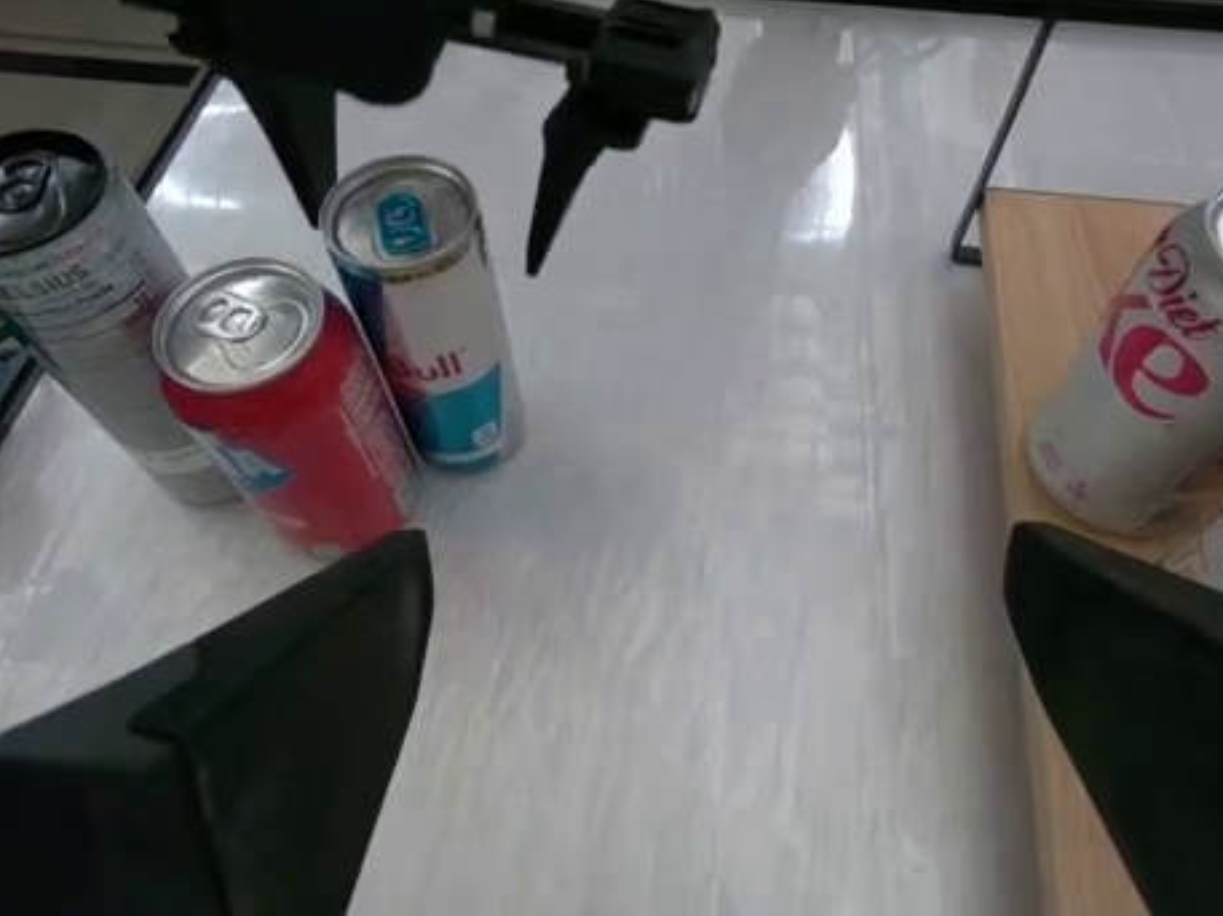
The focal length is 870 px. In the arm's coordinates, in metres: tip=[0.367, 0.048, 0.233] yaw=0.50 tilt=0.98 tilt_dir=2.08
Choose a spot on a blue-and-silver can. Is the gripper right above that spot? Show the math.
Blue-and-silver can: pixel (421, 314)
Where the gripper would land: (679, 884)
Gap right in the picture: about -0.084 m
Gap up in the picture: about 0.153 m
Picture right, in the arm's axes = (cos(yaw), sin(yaw)) = (cos(0.50), sin(0.50)) = (0.878, 0.479)
Picture up, in the arm's axes = (-sin(yaw), cos(yaw)) = (-0.479, 0.878)
Move = gap right * picture right + gap up * picture up = -0.084 * (0.878, 0.479) + 0.153 * (-0.479, 0.878) = (-0.147, 0.094) m
Goal = tip + move = (0.367, 0.048) + (-0.147, 0.094) = (0.220, 0.142) m
Length of the move = sqrt((-0.147)^2 + 0.094^2) = 0.174 m
Lined up (within 0.02 m)? 0.174 >= 0.02, so no
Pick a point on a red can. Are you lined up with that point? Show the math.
Red can: pixel (285, 403)
Where the gripper would land: (679, 884)
Gap right in the picture: about -0.119 m
Gap up in the picture: about 0.114 m
Picture right, in the arm's axes = (cos(yaw), sin(yaw)) = (cos(0.50), sin(0.50)) = (0.878, 0.479)
Picture up, in the arm's axes = (-sin(yaw), cos(yaw)) = (-0.479, 0.878)
Move = gap right * picture right + gap up * picture up = -0.119 * (0.878, 0.479) + 0.114 * (-0.479, 0.878) = (-0.159, 0.043) m
Goal = tip + move = (0.367, 0.048) + (-0.159, 0.043) = (0.208, 0.091) m
Length of the move = sqrt((-0.159)^2 + 0.043^2) = 0.165 m
Lined up (within 0.02 m)? 0.165 >= 0.02, so no
